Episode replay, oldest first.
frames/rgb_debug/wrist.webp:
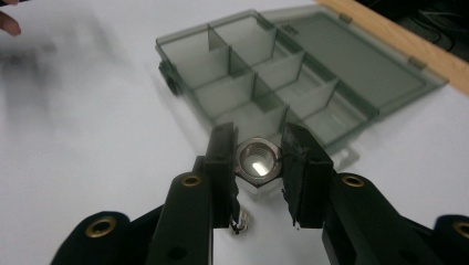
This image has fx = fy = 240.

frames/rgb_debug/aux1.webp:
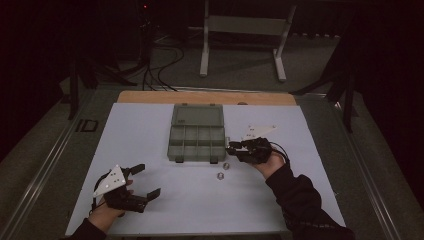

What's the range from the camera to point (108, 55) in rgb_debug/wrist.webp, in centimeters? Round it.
30 cm

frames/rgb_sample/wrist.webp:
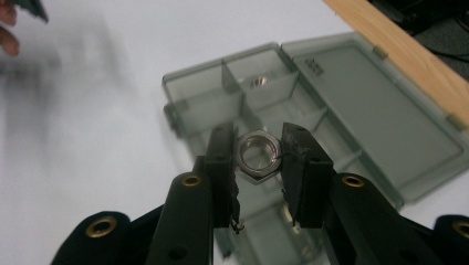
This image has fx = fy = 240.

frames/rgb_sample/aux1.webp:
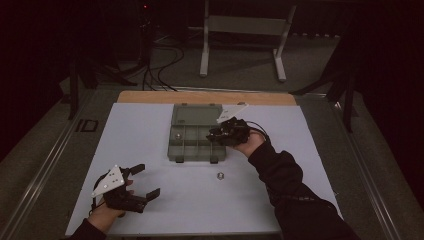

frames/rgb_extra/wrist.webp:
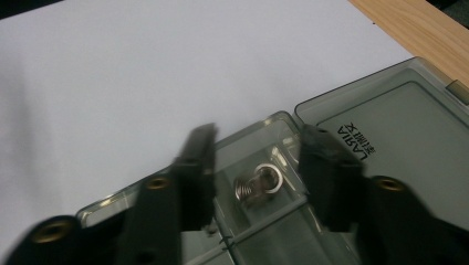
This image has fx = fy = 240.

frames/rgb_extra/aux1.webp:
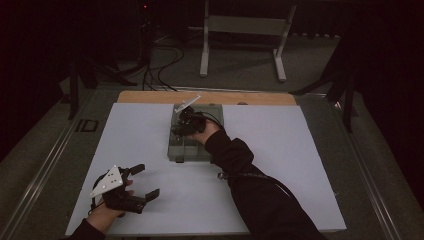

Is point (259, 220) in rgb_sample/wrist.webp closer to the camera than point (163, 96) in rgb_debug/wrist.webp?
yes

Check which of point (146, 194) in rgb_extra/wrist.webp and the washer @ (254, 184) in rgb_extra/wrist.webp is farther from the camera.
the washer @ (254, 184) in rgb_extra/wrist.webp

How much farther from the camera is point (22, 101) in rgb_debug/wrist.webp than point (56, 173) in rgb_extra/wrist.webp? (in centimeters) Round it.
8 cm

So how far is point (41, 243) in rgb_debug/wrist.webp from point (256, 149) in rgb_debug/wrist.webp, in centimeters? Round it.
19 cm

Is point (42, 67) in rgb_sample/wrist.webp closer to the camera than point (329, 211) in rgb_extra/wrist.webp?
no

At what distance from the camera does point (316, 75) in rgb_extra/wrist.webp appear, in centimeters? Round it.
21 cm

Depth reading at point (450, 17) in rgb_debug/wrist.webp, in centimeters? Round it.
163 cm

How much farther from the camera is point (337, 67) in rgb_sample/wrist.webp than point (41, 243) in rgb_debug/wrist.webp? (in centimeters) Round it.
12 cm

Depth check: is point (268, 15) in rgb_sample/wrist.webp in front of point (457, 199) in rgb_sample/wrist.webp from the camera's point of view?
no

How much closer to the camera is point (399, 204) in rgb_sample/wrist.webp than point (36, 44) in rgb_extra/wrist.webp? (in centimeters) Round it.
5 cm

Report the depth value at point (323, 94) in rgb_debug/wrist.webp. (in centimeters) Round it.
23 cm

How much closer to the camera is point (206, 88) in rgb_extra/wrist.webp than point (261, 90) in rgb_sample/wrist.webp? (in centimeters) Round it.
3 cm

